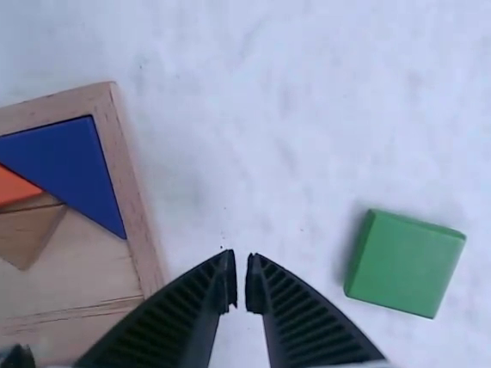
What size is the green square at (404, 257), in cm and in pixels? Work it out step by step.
Real size: about 3.6 cm
Edges: (391, 308), (415, 219)
Size in the image = sqrt((415 - 391)^2 + (308 - 219)^2) = 92 px
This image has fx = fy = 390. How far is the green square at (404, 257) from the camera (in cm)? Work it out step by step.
Distance from the camera = focal length * real size / size in the image = 390 * 3.6 / 92 = 15.3 cm
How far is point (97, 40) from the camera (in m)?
0.14
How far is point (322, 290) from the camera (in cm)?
16.0
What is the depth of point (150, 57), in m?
0.14
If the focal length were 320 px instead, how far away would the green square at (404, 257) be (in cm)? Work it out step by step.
Distance from the camera = focal length * real size / size in the image = 320 * 3.6 / 92 = 12.5 cm
